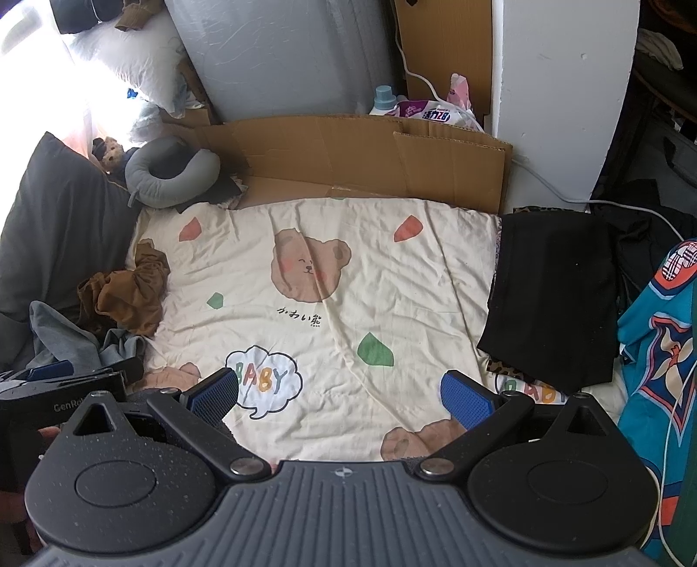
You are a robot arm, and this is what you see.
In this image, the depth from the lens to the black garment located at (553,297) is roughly 18.1 inches.
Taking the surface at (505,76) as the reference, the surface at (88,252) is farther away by 10.0 inches.
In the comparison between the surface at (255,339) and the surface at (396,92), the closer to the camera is the surface at (255,339).
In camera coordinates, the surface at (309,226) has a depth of 30.5 inches.
